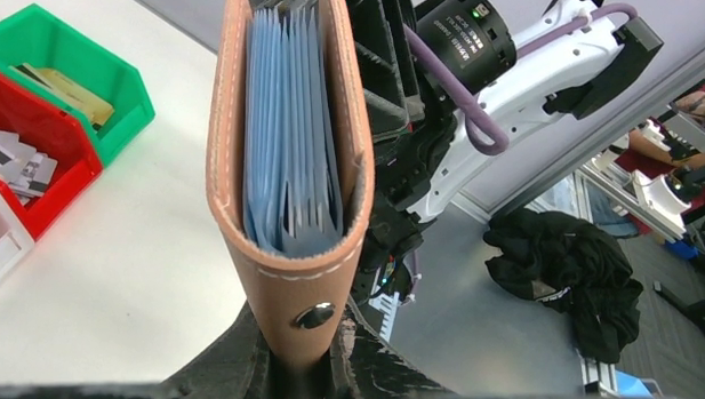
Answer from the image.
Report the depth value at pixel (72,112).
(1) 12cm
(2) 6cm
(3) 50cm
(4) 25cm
3
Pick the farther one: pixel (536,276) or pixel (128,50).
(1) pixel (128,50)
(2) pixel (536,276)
2
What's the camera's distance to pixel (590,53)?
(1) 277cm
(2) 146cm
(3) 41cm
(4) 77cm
3
